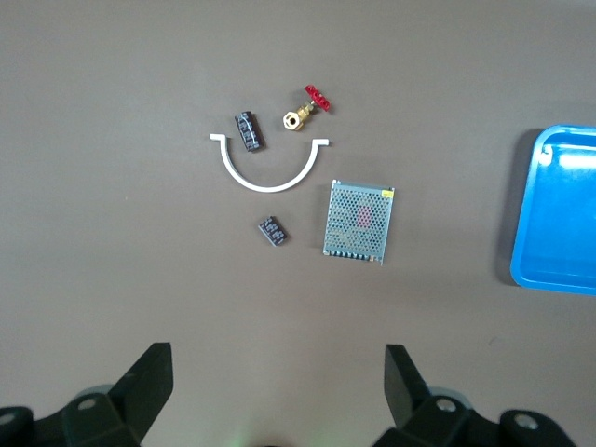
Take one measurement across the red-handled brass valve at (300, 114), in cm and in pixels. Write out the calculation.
Real span: about 7.7 cm
Edges: (286, 127), (322, 94)
Apparent span = sqrt((322 - 286)^2 + (127 - 94)^2) = 49 px
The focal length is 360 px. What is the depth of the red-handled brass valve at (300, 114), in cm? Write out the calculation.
Distance from the camera = focal length * real span / apparent span = 360 * 7.7 / 49 = 56.6 cm
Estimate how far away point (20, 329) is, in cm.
70.3
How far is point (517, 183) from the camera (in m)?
0.60
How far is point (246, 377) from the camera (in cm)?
68.5
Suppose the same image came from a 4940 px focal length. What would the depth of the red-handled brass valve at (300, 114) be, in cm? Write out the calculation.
Distance from the camera = focal length * real span / apparent span = 4940 * 7.7 / 49 = 776.3 cm
